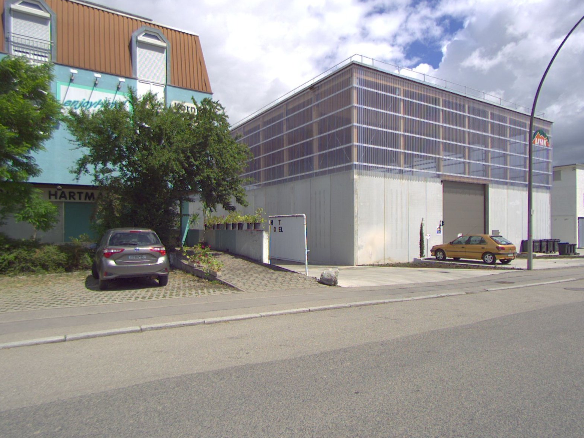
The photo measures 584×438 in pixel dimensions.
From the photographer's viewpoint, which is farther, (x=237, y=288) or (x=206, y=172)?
(x=206, y=172)

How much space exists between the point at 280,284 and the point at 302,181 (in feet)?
64.7

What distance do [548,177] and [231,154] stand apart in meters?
47.5

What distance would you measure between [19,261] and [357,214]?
1825 cm

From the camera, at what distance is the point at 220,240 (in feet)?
53.7

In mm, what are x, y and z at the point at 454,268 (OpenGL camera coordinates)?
(6744, -1971, -15668)

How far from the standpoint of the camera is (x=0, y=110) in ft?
34.1

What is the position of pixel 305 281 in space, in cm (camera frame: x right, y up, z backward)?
(37, -166, -1022)

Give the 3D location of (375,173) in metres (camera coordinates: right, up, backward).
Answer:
(5.65, 2.95, -25.22)

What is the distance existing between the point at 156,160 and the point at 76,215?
26.3ft

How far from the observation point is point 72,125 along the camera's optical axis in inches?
512

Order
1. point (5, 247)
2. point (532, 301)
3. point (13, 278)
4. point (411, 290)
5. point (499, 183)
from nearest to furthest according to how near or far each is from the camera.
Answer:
point (532, 301) < point (411, 290) < point (13, 278) < point (5, 247) < point (499, 183)

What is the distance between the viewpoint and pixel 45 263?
12065 mm

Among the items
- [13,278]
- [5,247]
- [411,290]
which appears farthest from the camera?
[5,247]

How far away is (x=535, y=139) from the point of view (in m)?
37.1

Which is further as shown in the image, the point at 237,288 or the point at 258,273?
the point at 258,273

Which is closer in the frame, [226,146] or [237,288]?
[237,288]

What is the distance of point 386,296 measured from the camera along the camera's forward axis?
335 inches

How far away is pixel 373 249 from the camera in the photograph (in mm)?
25015

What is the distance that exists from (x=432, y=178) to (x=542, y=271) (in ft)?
49.1

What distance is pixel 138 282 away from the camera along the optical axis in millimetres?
9846

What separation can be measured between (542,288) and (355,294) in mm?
5661

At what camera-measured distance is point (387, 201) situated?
25776 mm
